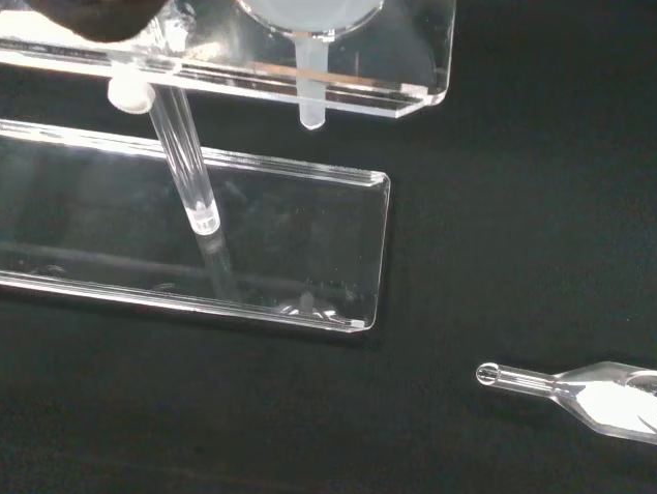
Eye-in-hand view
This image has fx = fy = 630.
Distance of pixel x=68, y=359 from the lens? I'd say 32.2 cm.
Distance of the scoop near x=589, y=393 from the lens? I'd say 31.8 cm.
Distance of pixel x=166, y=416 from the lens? I'd say 31.2 cm.
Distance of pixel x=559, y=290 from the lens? I'd say 34.7 cm.
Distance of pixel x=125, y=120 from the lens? I'd say 38.1 cm.
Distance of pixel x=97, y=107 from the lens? I'd say 38.3 cm.
